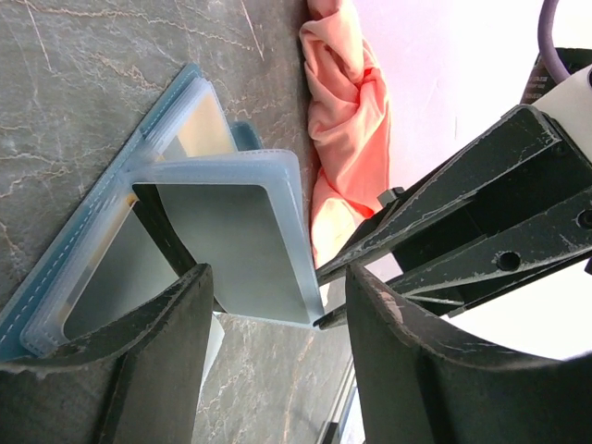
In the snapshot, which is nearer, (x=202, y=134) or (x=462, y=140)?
(x=202, y=134)

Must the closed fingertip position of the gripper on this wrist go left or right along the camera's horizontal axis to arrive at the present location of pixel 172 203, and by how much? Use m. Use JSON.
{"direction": "left", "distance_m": 0.040}

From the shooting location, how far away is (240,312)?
19.0 cm

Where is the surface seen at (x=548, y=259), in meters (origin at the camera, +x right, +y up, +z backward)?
(0.099, -0.015, -0.159)

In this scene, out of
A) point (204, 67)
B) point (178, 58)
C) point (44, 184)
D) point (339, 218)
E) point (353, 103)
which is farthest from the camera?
point (339, 218)

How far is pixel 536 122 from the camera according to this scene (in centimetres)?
16.8

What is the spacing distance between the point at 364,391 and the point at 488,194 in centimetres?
11.3

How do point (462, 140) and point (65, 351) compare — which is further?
point (462, 140)

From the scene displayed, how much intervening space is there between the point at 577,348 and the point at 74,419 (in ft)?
2.358

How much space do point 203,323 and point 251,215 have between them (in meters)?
0.041

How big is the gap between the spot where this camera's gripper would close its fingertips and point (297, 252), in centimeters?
1.1

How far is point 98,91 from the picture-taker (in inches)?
5.42

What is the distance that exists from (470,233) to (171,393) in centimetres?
15.2

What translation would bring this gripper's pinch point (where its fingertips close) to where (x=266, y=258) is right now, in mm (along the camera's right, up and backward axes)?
(-5, 4, -11)

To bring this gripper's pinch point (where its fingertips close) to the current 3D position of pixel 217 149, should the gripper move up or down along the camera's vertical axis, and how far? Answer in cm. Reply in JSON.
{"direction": "up", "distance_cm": 5.4}

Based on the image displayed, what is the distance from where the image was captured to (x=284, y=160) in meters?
0.135

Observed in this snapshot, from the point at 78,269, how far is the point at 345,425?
0.536m

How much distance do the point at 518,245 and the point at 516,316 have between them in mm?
533

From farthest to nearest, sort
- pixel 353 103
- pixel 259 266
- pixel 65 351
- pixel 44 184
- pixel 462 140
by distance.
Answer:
pixel 462 140, pixel 353 103, pixel 259 266, pixel 44 184, pixel 65 351

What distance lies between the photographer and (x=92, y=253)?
0.393 feet

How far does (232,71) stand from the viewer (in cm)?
24.1

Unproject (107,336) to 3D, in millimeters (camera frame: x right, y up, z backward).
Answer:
(-40, -24, -82)

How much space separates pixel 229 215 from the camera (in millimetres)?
148

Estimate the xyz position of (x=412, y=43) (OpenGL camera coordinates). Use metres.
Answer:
(0.176, 0.273, -0.614)

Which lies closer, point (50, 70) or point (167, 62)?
point (50, 70)

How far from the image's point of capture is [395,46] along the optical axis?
2.039ft

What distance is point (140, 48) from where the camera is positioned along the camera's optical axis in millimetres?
159
